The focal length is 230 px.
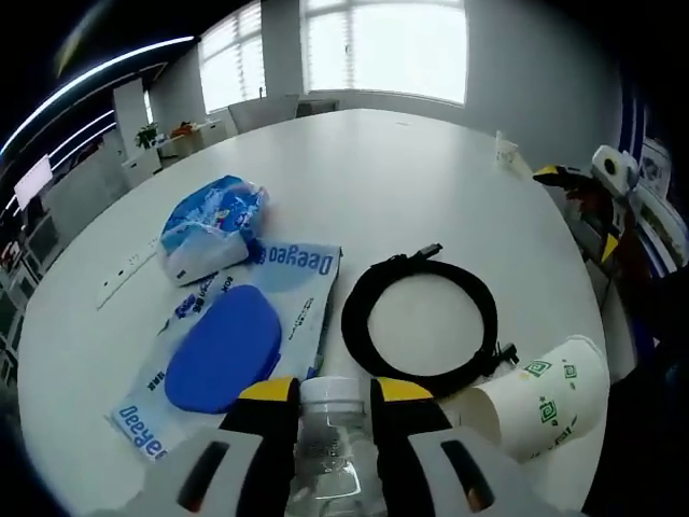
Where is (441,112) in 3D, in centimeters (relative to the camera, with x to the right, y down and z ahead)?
(91.8, -145.2, 151.8)

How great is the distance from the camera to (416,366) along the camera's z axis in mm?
142

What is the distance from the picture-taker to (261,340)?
13.6cm

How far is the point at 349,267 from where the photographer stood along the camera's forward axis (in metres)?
0.21

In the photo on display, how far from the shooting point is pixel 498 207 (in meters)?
0.30

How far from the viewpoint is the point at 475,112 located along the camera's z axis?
1.33m

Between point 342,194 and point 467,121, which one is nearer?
point 342,194

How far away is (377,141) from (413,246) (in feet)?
1.53

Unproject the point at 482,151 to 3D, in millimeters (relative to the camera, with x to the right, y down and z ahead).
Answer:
(504, -432, 600)

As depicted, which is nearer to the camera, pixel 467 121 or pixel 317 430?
pixel 317 430

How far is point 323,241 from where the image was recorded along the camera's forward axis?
0.24 meters

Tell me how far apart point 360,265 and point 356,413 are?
0.14m

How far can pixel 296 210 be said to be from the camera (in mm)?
286

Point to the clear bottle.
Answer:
(331, 442)

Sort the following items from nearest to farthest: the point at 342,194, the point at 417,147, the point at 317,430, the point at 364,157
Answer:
the point at 317,430
the point at 342,194
the point at 364,157
the point at 417,147

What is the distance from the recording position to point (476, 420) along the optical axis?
0.09 meters

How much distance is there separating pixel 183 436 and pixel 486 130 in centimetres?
231.7

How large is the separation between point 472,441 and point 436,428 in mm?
16
